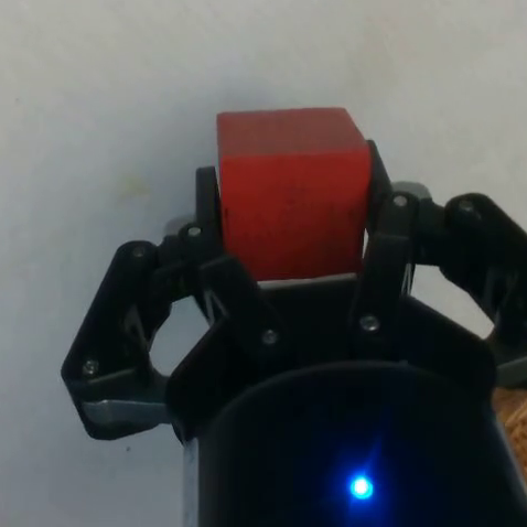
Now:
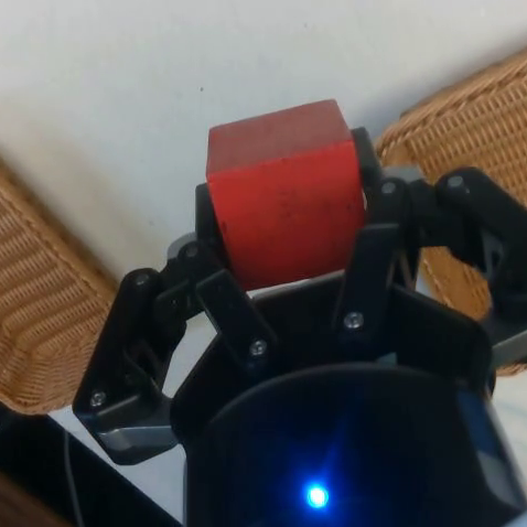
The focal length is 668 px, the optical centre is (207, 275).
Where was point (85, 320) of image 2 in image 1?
out of view
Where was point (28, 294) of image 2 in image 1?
out of view
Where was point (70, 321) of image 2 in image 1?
out of view
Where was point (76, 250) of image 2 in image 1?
out of view
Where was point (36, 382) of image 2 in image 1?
out of view
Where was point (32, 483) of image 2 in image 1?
out of view
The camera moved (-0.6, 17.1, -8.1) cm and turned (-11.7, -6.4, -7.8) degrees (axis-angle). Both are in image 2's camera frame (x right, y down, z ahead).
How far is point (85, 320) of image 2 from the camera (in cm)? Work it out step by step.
Match in image 1: out of view, so can't triangulate
Depth ≈ 71.0 cm
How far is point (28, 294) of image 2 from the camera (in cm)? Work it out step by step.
Match in image 1: out of view, so can't triangulate
Depth ≈ 69.3 cm
